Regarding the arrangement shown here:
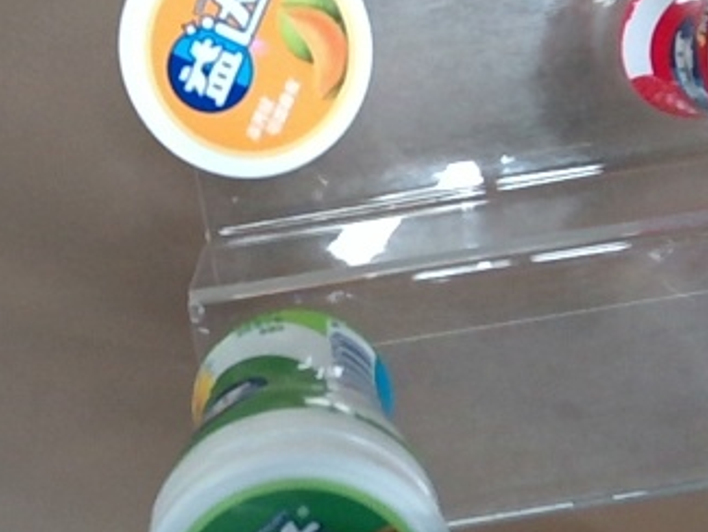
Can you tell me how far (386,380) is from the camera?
217mm

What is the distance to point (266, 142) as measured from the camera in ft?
0.606

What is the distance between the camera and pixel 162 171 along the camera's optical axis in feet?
1.160

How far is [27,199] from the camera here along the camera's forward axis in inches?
13.86

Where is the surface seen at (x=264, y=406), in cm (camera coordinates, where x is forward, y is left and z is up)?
(15.8, 1.7, -2.6)

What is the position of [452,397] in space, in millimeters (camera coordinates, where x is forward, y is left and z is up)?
(230, -26, -36)

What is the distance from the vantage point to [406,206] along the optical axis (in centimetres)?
36.3

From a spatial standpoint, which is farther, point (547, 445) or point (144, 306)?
point (144, 306)

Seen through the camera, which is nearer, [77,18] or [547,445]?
[547,445]

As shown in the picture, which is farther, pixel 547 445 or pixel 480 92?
pixel 480 92

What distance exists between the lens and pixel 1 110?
1.123ft

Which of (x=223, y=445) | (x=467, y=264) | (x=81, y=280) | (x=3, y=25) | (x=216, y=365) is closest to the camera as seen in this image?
(x=223, y=445)

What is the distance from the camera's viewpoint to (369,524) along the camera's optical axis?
5.58 inches

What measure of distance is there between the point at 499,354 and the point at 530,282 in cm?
2.1

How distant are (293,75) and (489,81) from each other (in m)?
0.190

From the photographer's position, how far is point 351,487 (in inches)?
5.53

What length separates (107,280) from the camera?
36.3cm

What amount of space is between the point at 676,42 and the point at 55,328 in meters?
0.273

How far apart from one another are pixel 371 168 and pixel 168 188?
8.7cm

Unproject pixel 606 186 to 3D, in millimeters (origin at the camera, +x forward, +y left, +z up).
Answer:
(361, -107, 34)

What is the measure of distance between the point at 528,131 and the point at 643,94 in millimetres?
95

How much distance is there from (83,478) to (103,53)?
19.3 centimetres

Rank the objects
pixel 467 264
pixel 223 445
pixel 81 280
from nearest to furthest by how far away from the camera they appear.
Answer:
pixel 223 445, pixel 467 264, pixel 81 280
